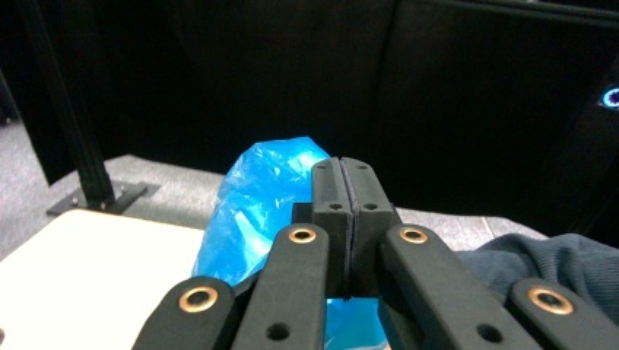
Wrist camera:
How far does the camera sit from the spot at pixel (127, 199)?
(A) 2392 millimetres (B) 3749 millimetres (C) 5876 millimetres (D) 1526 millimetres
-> (D) 1526 millimetres
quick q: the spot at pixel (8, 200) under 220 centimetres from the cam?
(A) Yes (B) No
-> (A) Yes
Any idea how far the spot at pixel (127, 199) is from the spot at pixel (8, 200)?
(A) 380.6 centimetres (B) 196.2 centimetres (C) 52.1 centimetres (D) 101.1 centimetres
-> (C) 52.1 centimetres
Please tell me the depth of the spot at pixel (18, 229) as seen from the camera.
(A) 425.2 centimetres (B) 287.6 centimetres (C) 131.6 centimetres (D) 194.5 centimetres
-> (C) 131.6 centimetres
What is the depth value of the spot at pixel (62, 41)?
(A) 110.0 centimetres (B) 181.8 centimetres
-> (A) 110.0 centimetres
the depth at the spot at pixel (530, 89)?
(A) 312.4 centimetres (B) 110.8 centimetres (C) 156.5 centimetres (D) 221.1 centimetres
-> (B) 110.8 centimetres
